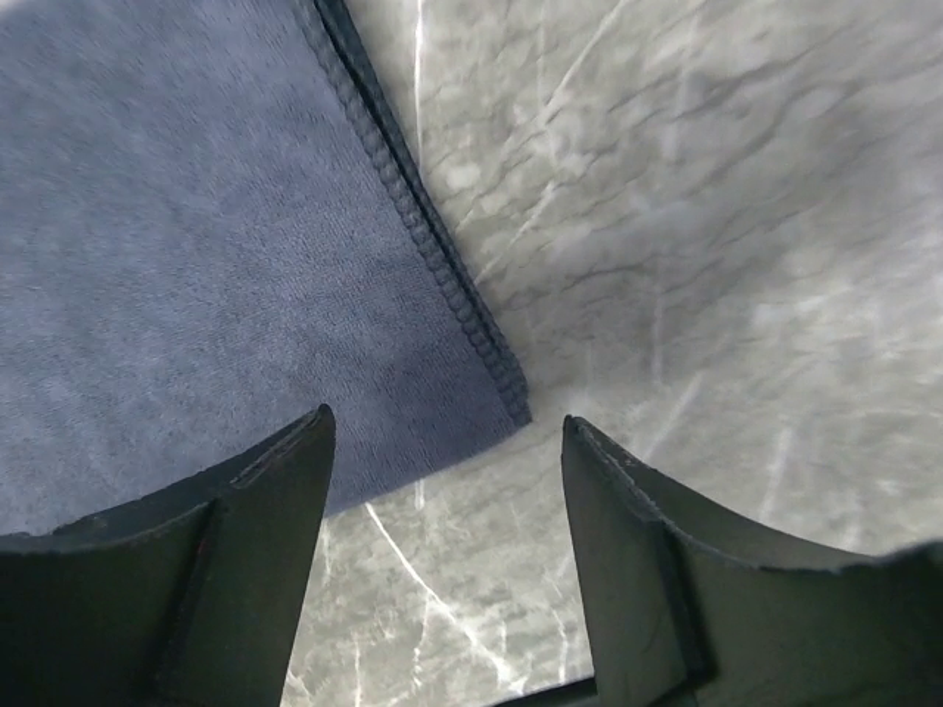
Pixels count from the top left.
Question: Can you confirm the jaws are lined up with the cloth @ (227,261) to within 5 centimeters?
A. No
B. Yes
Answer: A

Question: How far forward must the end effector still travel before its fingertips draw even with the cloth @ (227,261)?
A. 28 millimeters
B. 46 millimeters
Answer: B

